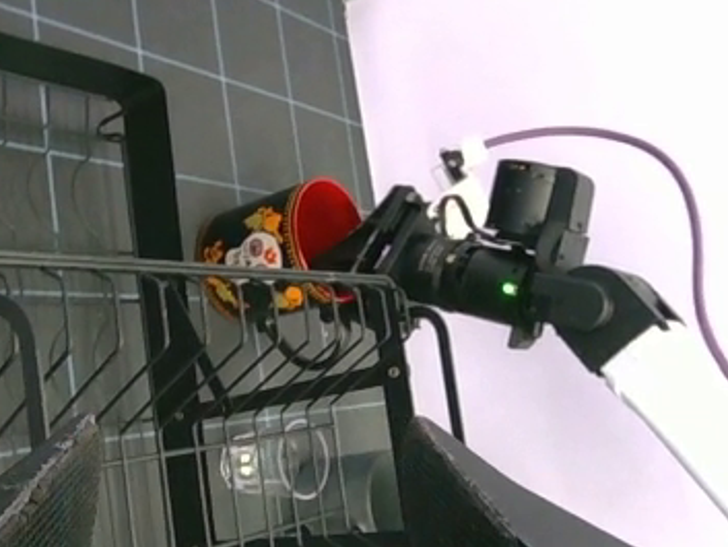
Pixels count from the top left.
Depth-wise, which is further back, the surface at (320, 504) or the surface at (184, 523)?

surface at (320, 504)

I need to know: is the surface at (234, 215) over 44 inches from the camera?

no

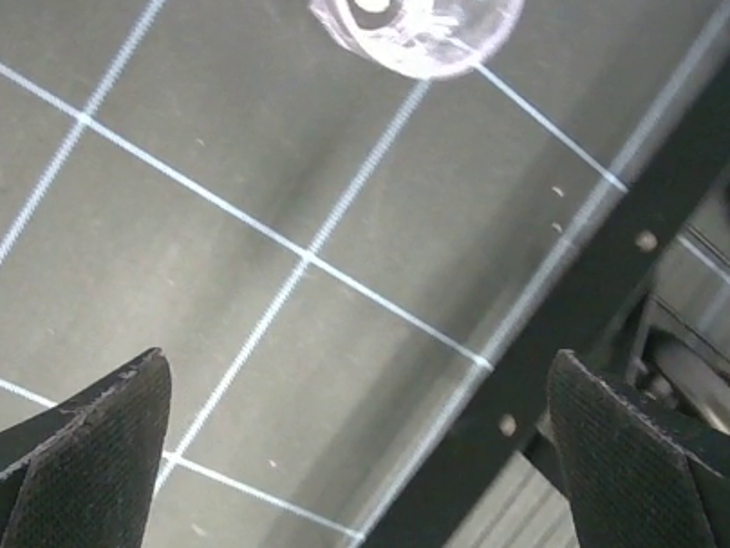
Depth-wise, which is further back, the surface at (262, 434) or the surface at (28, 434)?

surface at (262, 434)

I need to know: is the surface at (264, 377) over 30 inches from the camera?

no

